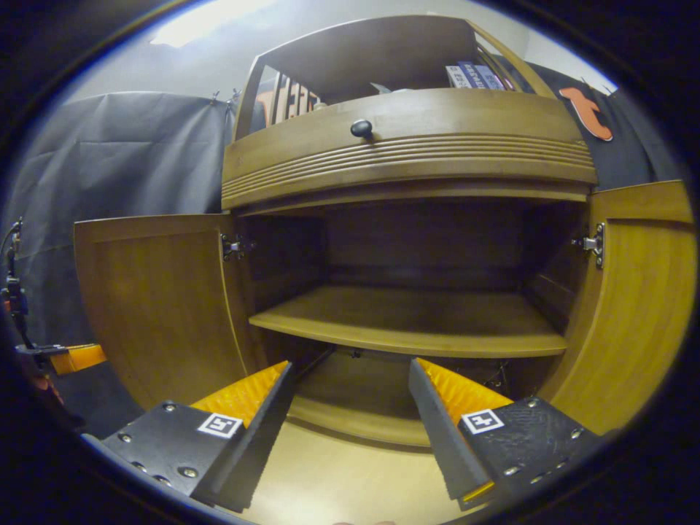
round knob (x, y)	(361, 129)
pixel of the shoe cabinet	(407, 157)
